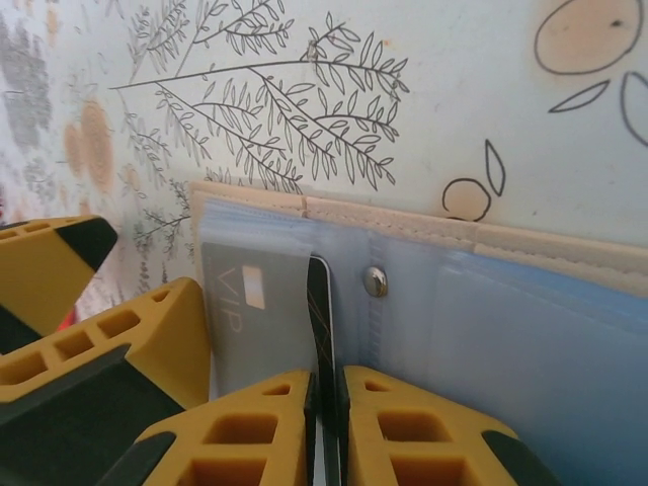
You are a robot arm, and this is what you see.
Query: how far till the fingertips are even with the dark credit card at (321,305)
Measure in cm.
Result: about 1.0 cm
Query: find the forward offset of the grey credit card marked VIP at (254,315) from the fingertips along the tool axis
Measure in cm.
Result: about 2.5 cm
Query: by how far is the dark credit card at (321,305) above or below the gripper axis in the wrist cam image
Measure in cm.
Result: 1.6 cm up
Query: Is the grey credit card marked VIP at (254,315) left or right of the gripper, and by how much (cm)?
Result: 2.1 cm to the left
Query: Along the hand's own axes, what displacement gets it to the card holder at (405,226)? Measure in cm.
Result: 1.6 cm to the right, then 3.9 cm up, then 0.6 cm forward
